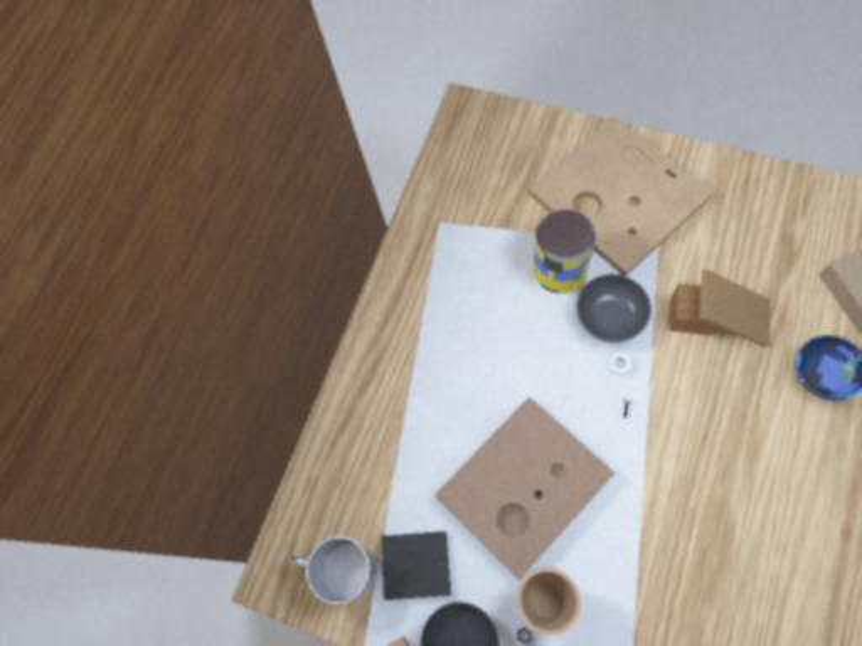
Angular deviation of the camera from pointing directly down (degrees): 21
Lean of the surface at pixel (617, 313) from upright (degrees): 90
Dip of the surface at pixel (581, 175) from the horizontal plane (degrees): 0
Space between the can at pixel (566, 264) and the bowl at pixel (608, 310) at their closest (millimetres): 8
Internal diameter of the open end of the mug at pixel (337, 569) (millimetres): 69
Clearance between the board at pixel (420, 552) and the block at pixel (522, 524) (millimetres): 19
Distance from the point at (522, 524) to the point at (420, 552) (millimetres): 129
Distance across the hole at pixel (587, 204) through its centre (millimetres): 42
